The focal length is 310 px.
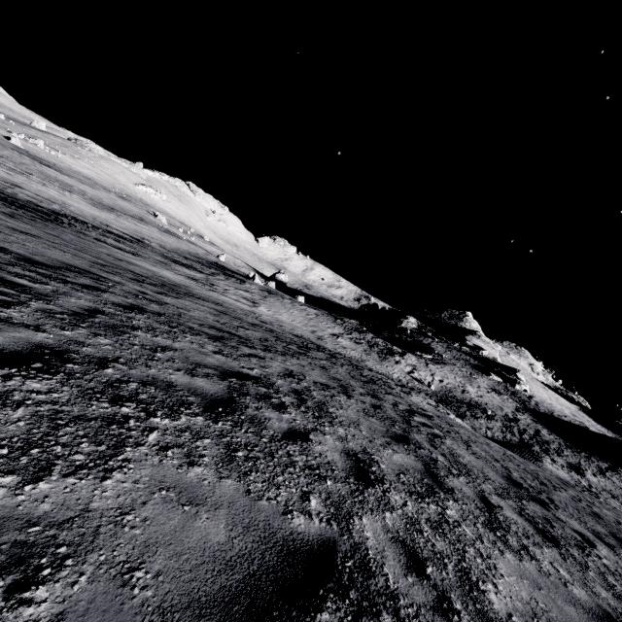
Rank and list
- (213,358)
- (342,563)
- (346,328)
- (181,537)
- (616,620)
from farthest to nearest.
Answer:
(346,328) > (213,358) > (616,620) > (342,563) > (181,537)

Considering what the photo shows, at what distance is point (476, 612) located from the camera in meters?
2.58

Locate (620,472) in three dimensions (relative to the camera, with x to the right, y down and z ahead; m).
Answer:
(22.99, 12.02, 23.09)

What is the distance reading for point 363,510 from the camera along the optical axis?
3.29 m

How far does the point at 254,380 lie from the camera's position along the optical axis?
19.9 feet

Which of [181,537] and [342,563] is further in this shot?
[342,563]

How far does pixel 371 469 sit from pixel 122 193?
8627 cm

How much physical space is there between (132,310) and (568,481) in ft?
70.9

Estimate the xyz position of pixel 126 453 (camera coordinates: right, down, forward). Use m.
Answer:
(-1.42, 1.10, 2.40)

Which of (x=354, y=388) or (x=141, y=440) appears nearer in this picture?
(x=141, y=440)

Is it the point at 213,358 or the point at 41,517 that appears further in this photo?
the point at 213,358

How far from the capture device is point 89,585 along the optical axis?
4.69 feet

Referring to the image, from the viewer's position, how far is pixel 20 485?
174 centimetres

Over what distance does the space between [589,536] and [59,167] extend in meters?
76.8

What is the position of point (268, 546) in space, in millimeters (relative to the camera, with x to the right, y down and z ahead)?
(-296, 1649, 2176)

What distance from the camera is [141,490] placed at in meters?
2.12

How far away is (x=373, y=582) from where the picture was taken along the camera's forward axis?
234 cm

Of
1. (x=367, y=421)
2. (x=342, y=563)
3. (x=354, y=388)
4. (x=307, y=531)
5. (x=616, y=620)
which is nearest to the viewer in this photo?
(x=342, y=563)

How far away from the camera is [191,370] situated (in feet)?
16.2

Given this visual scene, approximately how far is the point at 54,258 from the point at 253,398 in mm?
7109

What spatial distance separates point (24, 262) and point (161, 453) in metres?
6.25

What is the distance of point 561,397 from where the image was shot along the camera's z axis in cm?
6306

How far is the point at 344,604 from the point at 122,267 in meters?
13.3
